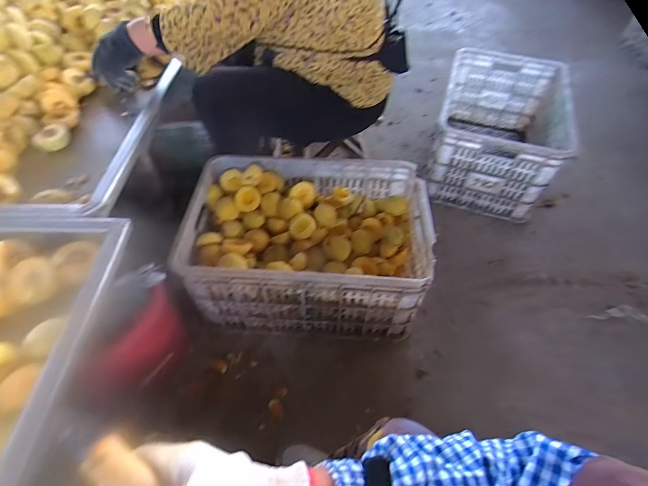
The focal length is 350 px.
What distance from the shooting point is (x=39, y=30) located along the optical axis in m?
0.824

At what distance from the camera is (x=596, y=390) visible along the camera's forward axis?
841 mm

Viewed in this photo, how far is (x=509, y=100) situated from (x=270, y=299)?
122.4cm

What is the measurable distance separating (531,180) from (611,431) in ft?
2.212

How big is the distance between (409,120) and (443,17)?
3.541 ft

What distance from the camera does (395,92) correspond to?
1.513m

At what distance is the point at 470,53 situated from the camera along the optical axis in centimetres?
122.3

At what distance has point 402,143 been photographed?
1343 mm

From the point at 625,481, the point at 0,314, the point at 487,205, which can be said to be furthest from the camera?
the point at 487,205

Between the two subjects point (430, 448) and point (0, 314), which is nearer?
point (430, 448)

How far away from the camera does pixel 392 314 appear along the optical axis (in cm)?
79.9

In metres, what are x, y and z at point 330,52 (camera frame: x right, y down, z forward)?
(0.016, -0.441, 0.817)

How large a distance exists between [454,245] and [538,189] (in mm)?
319

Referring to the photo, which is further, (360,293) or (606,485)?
(360,293)

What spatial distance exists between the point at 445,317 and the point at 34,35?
1182 mm

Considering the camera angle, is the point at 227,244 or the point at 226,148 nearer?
the point at 227,244

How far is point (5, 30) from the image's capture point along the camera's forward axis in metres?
0.738

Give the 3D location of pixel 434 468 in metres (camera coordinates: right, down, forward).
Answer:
(0.087, 0.177, 0.277)

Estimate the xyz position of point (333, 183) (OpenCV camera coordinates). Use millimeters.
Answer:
(25, -156, 935)

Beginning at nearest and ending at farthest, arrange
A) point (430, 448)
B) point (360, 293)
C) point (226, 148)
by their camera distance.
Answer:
1. point (430, 448)
2. point (360, 293)
3. point (226, 148)

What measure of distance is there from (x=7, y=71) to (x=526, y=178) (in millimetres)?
1299

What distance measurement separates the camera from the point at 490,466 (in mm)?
290

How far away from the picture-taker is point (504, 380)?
94.0 cm
